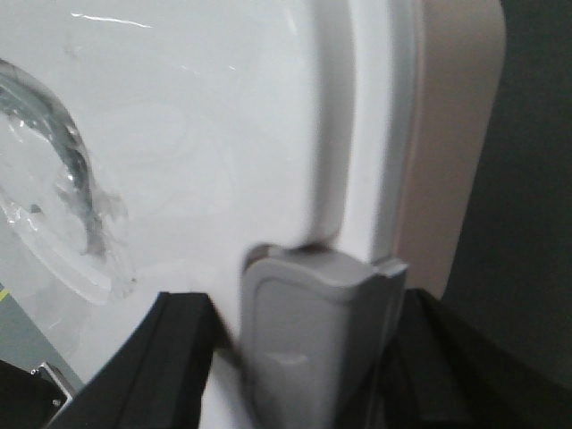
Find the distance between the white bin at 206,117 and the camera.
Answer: Roughly 9.0 centimeters from the viewpoint.
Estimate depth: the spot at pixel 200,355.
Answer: About 9.2 centimeters.
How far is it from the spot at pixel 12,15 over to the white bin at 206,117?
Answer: Straight line: 8.3 centimeters.
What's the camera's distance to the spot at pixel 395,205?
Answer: Approximately 8.1 centimeters.
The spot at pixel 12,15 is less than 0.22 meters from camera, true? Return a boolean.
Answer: True
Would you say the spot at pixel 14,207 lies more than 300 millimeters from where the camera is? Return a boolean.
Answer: False
